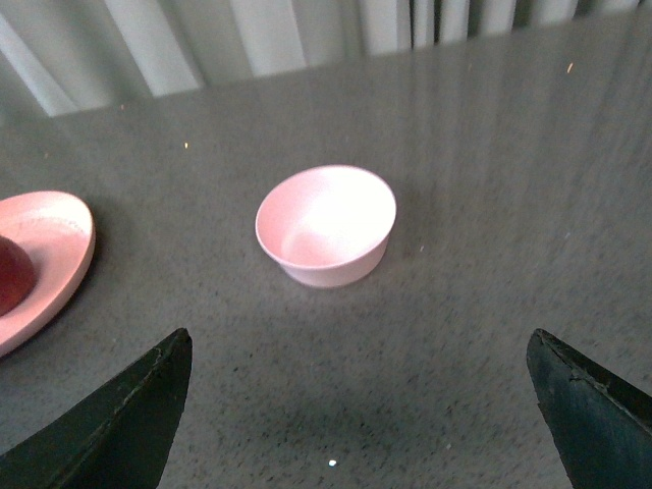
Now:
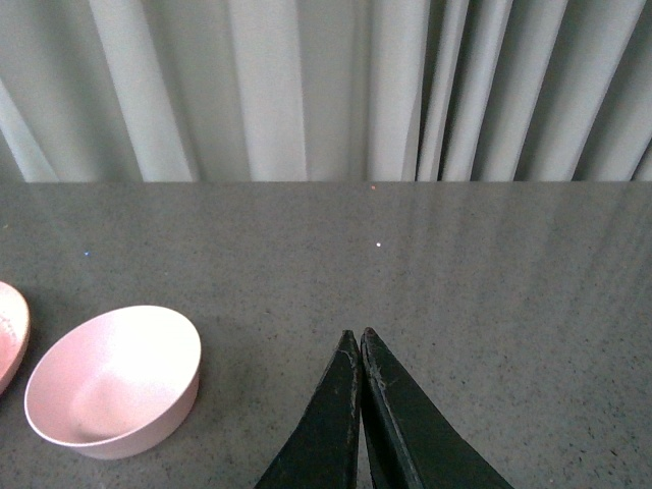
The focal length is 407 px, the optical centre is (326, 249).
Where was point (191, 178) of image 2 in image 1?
[197, 85]
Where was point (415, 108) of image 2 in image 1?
out of view
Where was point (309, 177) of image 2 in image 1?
[307, 63]
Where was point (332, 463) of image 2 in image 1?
on the gripper
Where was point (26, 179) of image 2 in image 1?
[50, 114]
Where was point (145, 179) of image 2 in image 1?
[155, 94]
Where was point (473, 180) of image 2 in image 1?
[472, 36]
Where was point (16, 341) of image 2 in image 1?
[85, 236]
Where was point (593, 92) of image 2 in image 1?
out of view
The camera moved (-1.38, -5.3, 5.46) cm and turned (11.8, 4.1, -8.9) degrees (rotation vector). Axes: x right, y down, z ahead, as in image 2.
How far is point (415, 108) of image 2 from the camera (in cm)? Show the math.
Same point in image 1: out of view, so can't triangulate
Estimated depth ≈ 54.3 cm
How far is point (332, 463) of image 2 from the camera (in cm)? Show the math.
Same point in image 1: it moves with the camera, so can't triangulate
Estimated depth ≈ 6.0 cm
